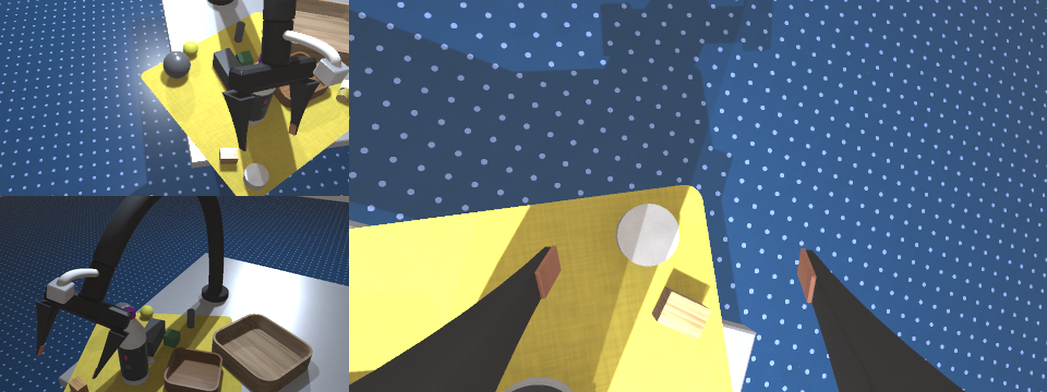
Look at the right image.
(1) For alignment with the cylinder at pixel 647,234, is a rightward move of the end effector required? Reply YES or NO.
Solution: NO
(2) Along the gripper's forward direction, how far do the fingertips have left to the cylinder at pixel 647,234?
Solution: 0.103 m
